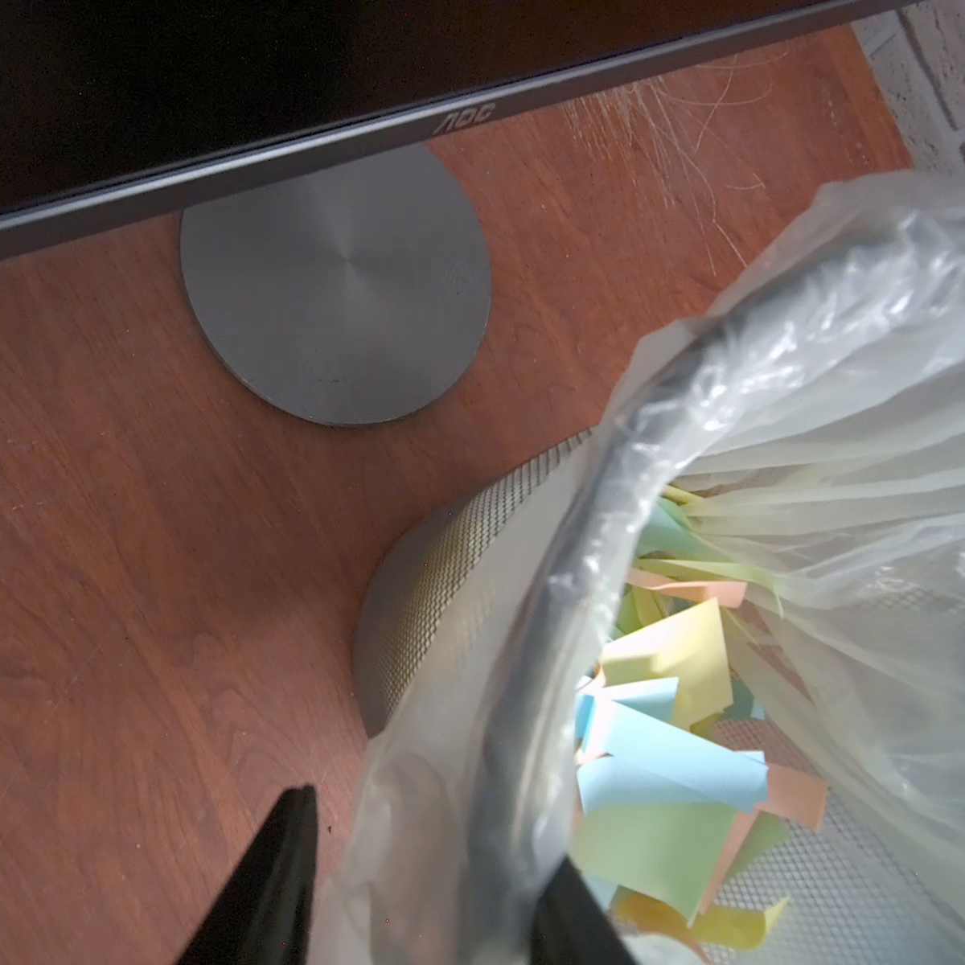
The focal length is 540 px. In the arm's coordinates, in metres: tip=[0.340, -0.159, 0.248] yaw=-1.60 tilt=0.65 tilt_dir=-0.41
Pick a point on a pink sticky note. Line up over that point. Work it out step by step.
Pink sticky note: at (726, 591)
Spot straight below the gripper: (411, 793)
Error right in the picture ≈ 0.155 m
Error up in the picture ≈ 0.026 m
Picture right, in the arm's axes = (cos(yaw), sin(yaw)) = (cos(-1.60), sin(-1.60)) = (-0.029, -1.000)
Picture up, in the arm's axes = (-sin(yaw), cos(yaw)) = (1.000, -0.029)
Move = error right × picture right + error up × picture up = 0.155 × (-0.029, -1.000) + 0.026 × (1.000, -0.029) = (0.022, -0.156) m
New position = tip + move = (0.340, -0.159) + (0.022, -0.156) = (0.362, -0.315) m
Distance to move = √(0.022² + (-0.156)²) = 0.158 m
Lined up before the move (within 0.02 m)? 0.158 ≥ 0.02, so no
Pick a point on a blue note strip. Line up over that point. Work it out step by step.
Blue note strip: at (716, 772)
Spot straight below the gripper: (411, 793)
Error right in the picture ≈ 0.138 m
Error up in the picture ≈ -0.035 m (measured in the arm's xy plane; from this camera angle, the point appears above the landing spot)
Picture right, in the arm's axes = (cos(yaw), sin(yaw)) = (cos(-1.60), sin(-1.60)) = (-0.029, -1.000)
Picture up, in the arm's axes = (-sin(yaw), cos(yaw)) = (1.000, -0.029)
Move = error right × picture right + error up × picture up = 0.138 × (-0.029, -1.000) + (-0.035) × (1.000, -0.029) = (-0.039, -0.137) m
New position = tip + move = (0.340, -0.159) + (-0.039, -0.137) = (0.301, -0.296) m
Distance to move = √((-0.039)² + (-0.137)²) = 0.142 m
Lined up before the move (within 0.02 m)? 0.142 ≥ 0.02, so no
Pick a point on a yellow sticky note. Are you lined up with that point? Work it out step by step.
Yellow sticky note: at (678, 648)
Spot straight below the gripper: (411, 793)
Error right in the picture ≈ 0.129 m
Error up in the picture ≈ 0.007 m
Picture right, in the arm's axes = (cos(yaw), sin(yaw)) = (cos(-1.60), sin(-1.60)) = (-0.029, -1.000)
Picture up, in the arm's axes = (-sin(yaw), cos(yaw)) = (1.000, -0.029)
Move = error right × picture right + error up × picture up = 0.129 × (-0.029, -1.000) + 0.007 × (1.000, -0.029) = (0.003, -0.129) m
New position = tip + move = (0.340, -0.159) + (0.003, -0.129) = (0.343, -0.288) m
Distance to move = √(0.003² + (-0.129)²) = 0.129 m
Lined up (within 0.02 m)? 0.129 ≥ 0.02, so no
